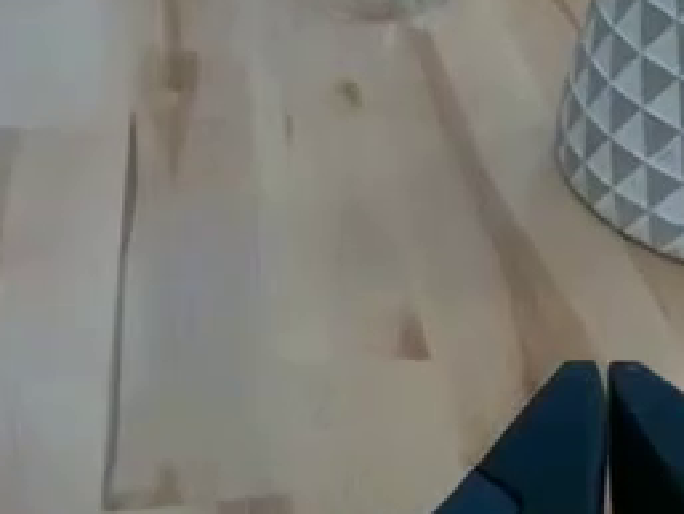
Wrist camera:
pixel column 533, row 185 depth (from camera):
33.9 centimeters
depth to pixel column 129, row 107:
34.1 centimeters
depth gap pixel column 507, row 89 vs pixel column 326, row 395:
15.2 centimeters
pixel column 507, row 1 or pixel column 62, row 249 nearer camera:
Pixel column 62, row 249
